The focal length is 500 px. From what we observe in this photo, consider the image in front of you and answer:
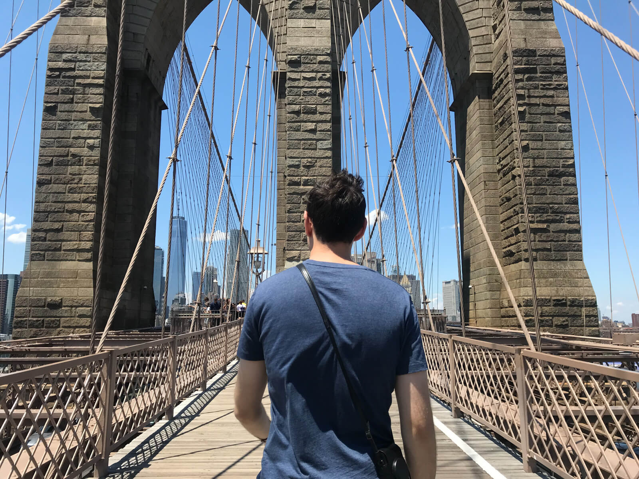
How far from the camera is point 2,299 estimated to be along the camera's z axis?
17500 mm

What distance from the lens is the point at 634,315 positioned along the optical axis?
3162 cm

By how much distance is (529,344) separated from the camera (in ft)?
11.4

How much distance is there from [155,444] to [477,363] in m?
2.54

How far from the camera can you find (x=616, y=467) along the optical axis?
2.16 meters

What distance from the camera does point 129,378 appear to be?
12.6 ft

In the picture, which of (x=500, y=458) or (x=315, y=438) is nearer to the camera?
(x=315, y=438)

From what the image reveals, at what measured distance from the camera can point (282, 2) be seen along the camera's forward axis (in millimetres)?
10406

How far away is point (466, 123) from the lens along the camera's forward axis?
11.6 m

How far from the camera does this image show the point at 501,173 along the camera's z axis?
402 inches

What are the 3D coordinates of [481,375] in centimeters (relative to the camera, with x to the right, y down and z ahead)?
(144, 121, 448)

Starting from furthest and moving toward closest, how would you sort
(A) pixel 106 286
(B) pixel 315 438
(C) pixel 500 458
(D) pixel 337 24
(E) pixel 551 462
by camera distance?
(D) pixel 337 24 > (A) pixel 106 286 > (C) pixel 500 458 > (E) pixel 551 462 > (B) pixel 315 438

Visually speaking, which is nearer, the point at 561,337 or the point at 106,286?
the point at 561,337

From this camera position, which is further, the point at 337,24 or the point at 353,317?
the point at 337,24

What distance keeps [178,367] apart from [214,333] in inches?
74.8

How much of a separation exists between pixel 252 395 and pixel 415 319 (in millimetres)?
400

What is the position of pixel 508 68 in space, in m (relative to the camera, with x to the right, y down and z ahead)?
(3.66, -3.31, 9.77)

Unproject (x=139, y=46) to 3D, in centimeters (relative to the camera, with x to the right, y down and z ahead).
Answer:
(-396, -425, 1110)

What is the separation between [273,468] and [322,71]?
8.90 meters

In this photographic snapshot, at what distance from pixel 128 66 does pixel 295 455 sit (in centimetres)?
1160

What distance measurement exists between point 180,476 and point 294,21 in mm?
8426

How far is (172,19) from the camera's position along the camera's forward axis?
1220 centimetres

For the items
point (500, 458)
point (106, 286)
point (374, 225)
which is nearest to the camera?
point (500, 458)
